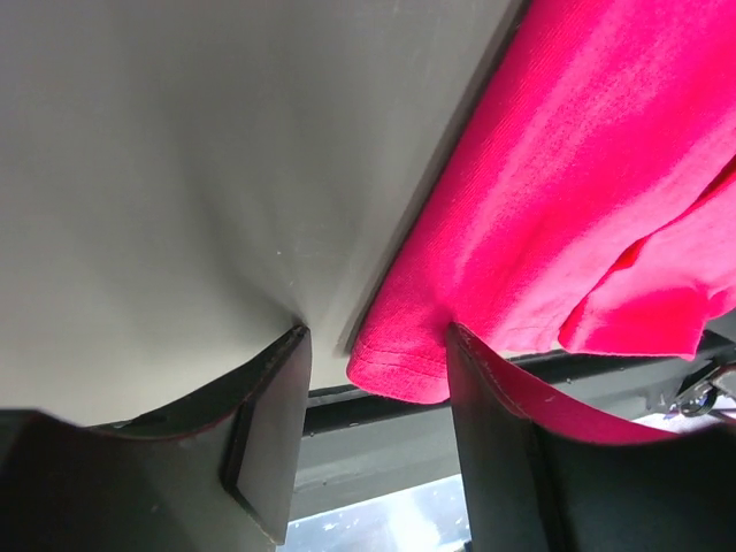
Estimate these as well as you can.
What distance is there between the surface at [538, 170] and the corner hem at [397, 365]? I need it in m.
0.082 meters
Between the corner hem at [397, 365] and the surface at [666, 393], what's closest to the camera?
the corner hem at [397, 365]
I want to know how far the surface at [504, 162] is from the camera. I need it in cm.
11.6 centimeters
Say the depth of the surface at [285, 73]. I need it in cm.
8.8 centimeters
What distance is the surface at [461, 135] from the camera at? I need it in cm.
11.4 centimeters
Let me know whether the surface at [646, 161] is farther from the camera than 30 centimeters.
no
